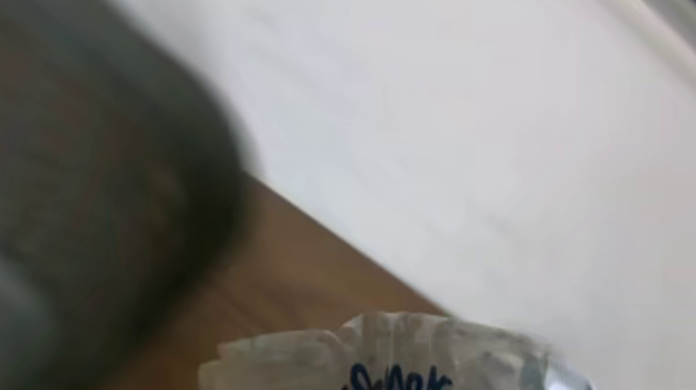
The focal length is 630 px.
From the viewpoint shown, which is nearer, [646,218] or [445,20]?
[445,20]

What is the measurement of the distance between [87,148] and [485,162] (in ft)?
1.088

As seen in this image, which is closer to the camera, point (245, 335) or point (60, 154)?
point (60, 154)

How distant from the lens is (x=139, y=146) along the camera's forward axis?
32.6 centimetres

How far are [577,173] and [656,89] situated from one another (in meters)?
0.096

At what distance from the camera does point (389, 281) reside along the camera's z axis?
677 millimetres

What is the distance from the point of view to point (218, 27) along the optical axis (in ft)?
1.819

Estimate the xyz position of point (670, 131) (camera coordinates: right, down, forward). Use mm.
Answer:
(245, -48, 474)

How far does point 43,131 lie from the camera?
35.1 cm

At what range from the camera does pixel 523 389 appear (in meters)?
0.081

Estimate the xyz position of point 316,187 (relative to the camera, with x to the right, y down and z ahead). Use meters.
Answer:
(-0.032, -0.007, 0.642)

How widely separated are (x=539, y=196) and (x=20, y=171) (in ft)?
1.335

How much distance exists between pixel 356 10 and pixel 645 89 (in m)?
0.224

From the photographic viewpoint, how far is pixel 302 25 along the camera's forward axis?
1.716 feet

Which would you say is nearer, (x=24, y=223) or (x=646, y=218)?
(x=24, y=223)

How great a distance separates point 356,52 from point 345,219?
19.9 cm

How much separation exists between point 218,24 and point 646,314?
1.600ft

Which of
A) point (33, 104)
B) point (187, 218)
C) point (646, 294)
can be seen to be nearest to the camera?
point (187, 218)

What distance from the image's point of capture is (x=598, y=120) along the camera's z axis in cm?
48.7

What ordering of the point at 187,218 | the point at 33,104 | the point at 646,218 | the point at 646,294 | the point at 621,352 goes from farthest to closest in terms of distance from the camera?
the point at 621,352
the point at 646,294
the point at 646,218
the point at 33,104
the point at 187,218

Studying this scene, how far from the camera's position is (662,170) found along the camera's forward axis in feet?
1.630

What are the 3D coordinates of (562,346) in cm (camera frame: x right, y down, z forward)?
(23.7, 16.8, 67.5)

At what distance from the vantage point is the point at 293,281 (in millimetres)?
614
